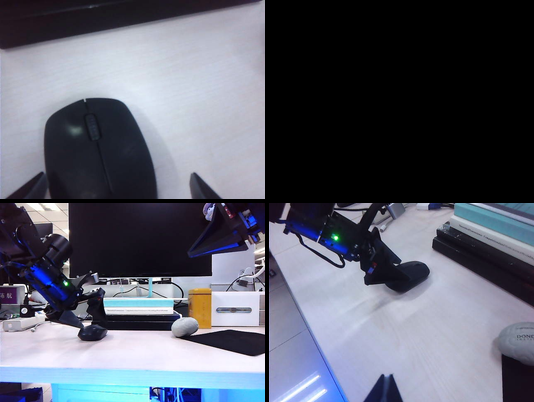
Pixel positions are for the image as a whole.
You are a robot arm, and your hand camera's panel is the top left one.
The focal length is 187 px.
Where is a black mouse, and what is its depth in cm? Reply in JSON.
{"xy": [100, 151], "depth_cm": 11.0}
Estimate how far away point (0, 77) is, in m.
0.140
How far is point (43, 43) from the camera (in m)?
0.158
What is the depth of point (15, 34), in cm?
14.0
